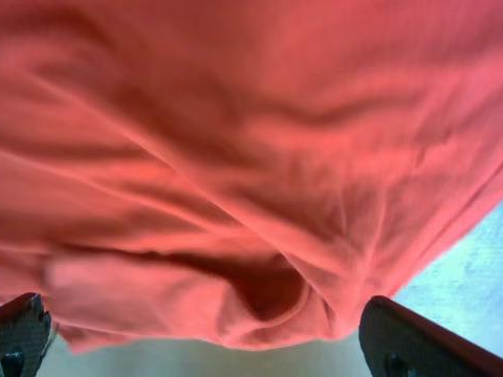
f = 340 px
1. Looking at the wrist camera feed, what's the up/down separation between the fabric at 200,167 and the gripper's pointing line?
up by 1.4 cm
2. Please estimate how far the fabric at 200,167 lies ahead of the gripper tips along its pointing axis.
7.5 cm
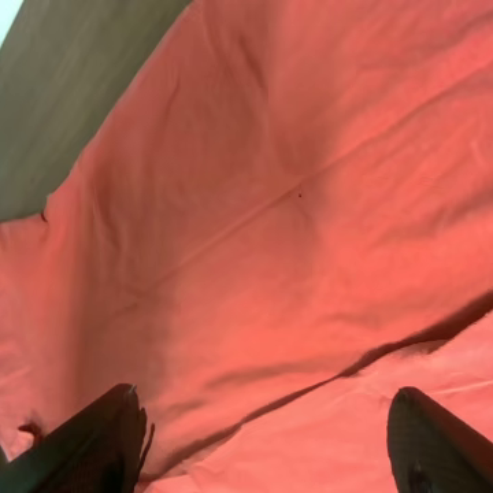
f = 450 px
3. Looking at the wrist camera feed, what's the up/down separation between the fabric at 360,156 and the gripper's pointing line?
up by 1.4 cm
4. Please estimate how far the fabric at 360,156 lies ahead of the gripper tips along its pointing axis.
17.0 cm
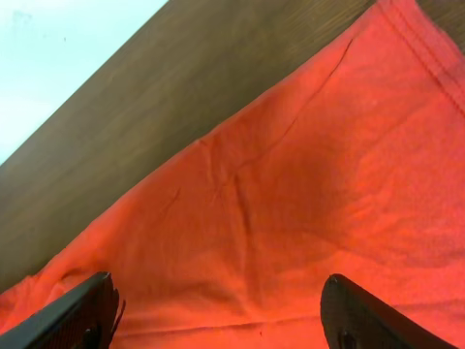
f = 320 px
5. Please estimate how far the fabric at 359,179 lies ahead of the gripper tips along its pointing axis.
9.3 cm
